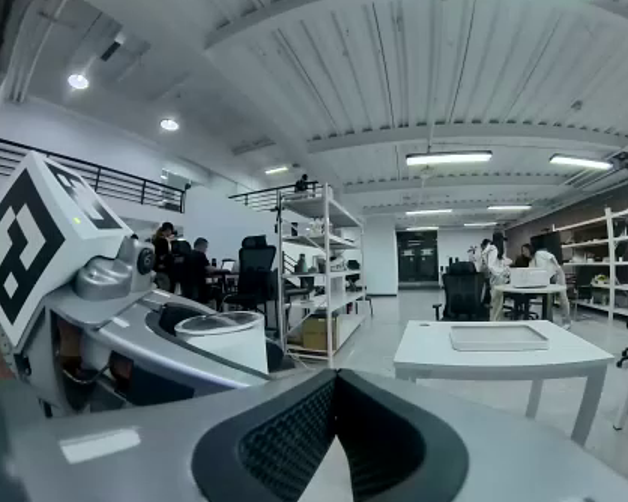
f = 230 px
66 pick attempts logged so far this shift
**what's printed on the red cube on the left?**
The cube is white, not red, and it has black blocky marker patterns on its faces.

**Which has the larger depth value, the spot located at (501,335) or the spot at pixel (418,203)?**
The spot at pixel (418,203)

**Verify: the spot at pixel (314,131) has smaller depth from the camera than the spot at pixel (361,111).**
No

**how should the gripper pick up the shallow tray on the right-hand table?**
Pinch it by its raised rim, lift slowly and keep it level so it doesn't tip.

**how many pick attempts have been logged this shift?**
66 pick attempts have been logged so far this shift.

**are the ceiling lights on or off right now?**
They're on, with both the round and the long fixtures glowing.

